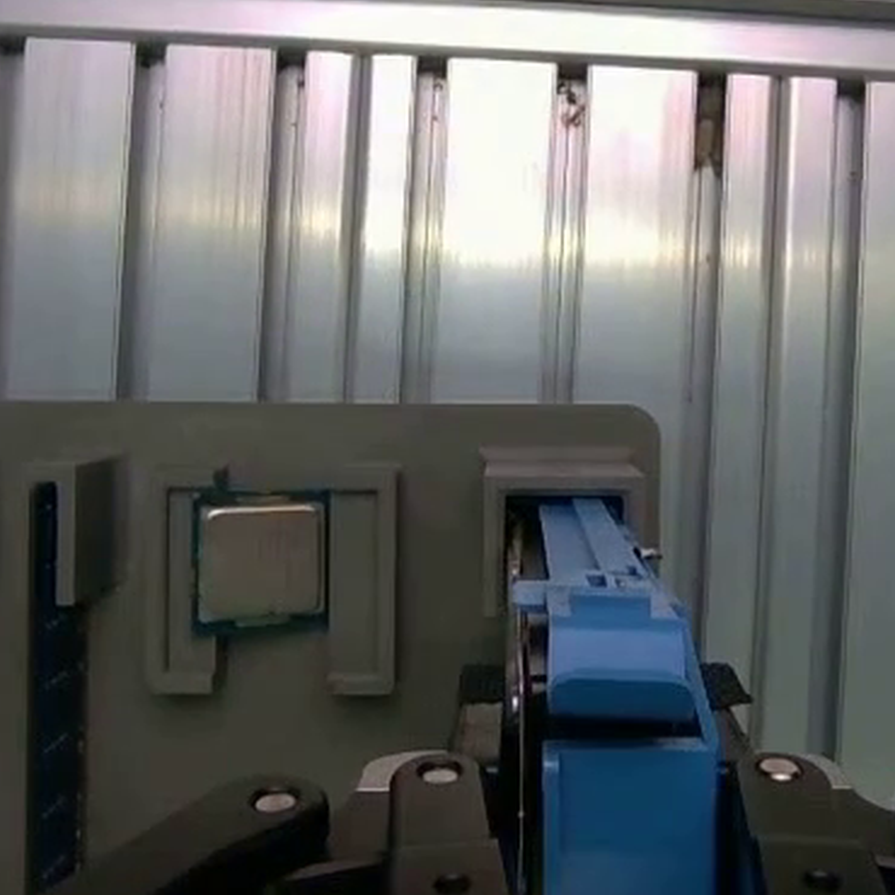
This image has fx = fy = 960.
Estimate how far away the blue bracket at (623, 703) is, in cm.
12.2
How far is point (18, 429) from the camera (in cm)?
26.0
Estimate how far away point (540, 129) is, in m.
0.27
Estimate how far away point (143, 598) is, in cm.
25.8
